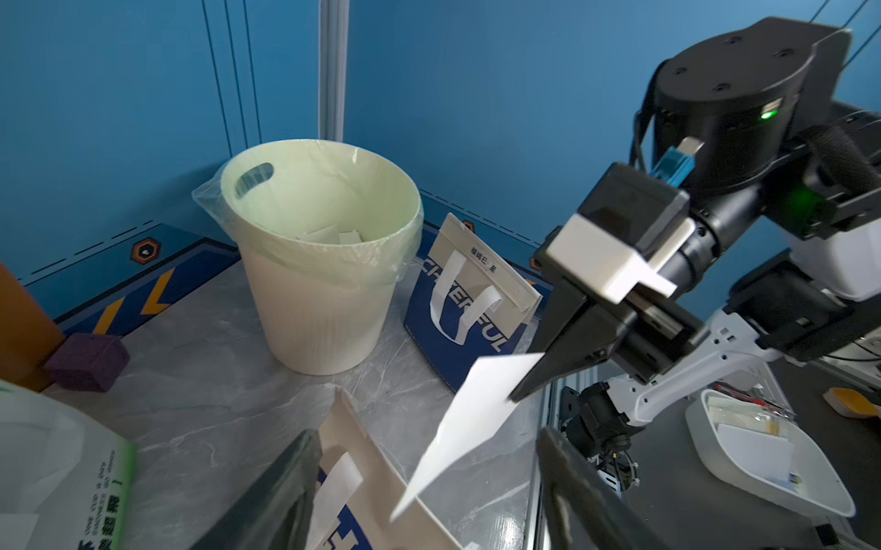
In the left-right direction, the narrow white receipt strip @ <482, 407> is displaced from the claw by 3.0 centimetres right.
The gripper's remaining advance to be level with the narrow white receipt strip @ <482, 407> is 6.6 centimetres.
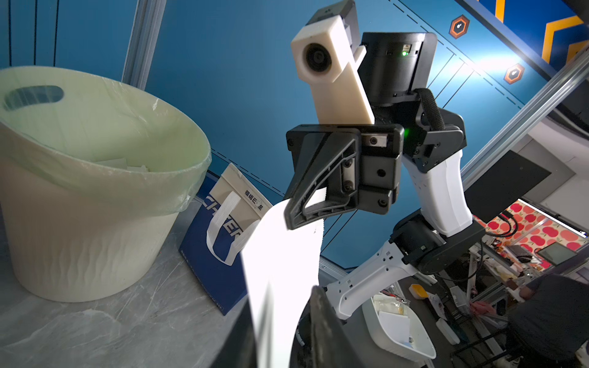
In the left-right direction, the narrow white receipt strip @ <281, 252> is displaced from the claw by 0.4 centimetres left.
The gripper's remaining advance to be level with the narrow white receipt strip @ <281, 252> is 2.9 centimetres.
